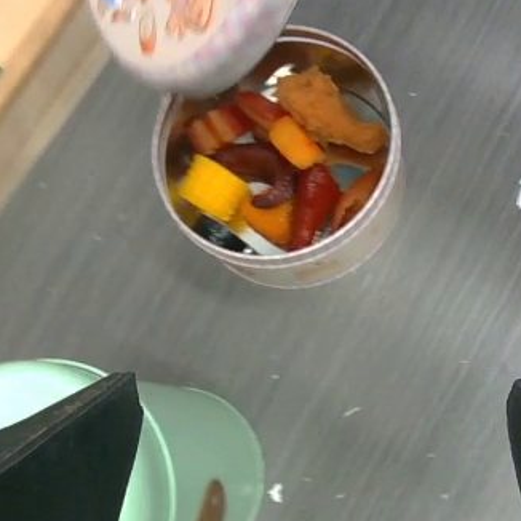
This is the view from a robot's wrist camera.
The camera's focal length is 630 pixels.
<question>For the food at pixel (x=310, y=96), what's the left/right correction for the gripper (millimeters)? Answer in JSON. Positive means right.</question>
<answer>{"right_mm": -11}</answer>
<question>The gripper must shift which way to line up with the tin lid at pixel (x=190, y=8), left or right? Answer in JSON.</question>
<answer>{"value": "left"}</answer>
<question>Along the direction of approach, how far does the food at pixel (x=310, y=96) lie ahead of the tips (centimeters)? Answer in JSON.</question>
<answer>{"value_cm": 24}</answer>
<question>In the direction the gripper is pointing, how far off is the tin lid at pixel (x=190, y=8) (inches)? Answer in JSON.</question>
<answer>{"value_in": 5}</answer>
